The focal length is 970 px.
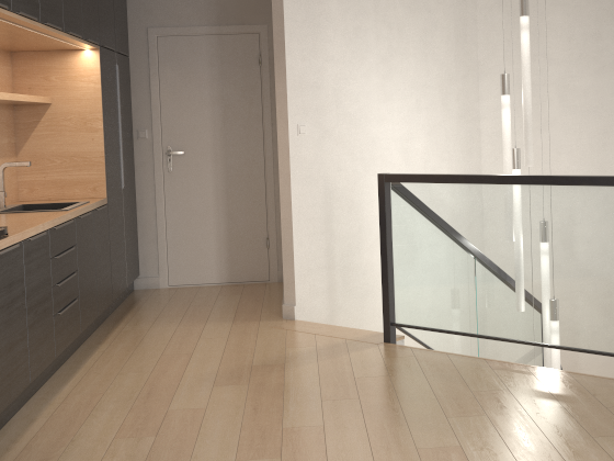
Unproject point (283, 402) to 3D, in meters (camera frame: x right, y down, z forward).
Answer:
(-0.11, 0.81, 4.71)

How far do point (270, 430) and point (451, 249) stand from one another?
65.4 inches

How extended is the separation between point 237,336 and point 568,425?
2584 mm

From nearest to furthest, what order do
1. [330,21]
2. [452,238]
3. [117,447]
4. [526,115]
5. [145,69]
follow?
[117,447] < [452,238] < [526,115] < [330,21] < [145,69]

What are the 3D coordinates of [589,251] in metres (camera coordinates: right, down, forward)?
(1.42, 0.11, 4.81)

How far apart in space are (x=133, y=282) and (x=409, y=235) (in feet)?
10.6

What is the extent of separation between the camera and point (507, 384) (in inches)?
188

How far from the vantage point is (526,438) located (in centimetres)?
399

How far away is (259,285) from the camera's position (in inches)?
316

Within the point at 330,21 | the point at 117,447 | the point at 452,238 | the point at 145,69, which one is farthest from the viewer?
the point at 145,69

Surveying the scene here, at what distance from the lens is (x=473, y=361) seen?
5.25 metres

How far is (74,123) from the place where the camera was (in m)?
6.79

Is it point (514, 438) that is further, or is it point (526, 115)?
point (526, 115)

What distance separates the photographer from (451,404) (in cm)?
451

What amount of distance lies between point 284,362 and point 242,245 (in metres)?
2.78

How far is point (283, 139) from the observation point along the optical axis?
6497mm

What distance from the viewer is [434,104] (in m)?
7.59

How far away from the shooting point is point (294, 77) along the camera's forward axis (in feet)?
21.2

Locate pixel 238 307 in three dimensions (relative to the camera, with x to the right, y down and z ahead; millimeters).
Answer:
(-489, 553, 7134)

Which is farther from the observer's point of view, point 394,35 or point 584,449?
point 394,35

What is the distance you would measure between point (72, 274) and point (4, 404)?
139 centimetres

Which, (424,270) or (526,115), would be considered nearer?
(424,270)

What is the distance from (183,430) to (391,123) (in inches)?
138
